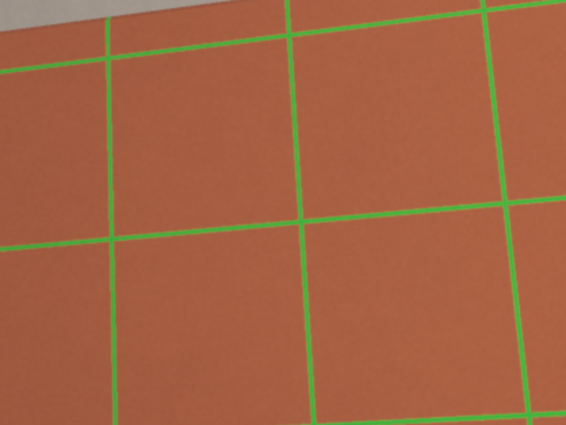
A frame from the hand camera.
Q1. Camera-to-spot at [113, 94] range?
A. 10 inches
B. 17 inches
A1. A. 10 inches

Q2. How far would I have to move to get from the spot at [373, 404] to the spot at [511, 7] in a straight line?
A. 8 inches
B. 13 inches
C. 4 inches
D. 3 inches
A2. C. 4 inches

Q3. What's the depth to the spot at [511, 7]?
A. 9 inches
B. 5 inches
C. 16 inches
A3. A. 9 inches

